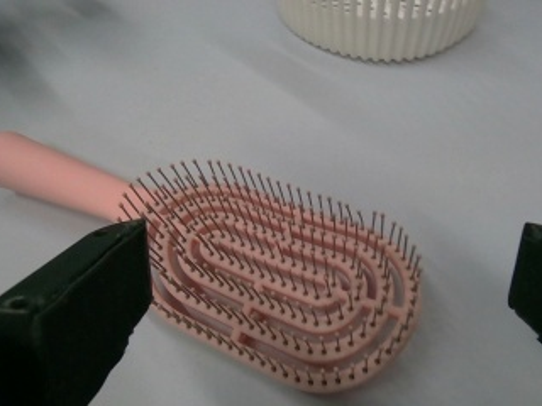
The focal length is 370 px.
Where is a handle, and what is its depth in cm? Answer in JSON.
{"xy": [17, 164], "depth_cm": 17.8}
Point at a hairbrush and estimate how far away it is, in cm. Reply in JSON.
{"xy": [287, 276], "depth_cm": 14.7}
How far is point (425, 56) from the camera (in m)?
0.236
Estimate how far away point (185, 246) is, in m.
0.157
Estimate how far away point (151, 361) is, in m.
0.145
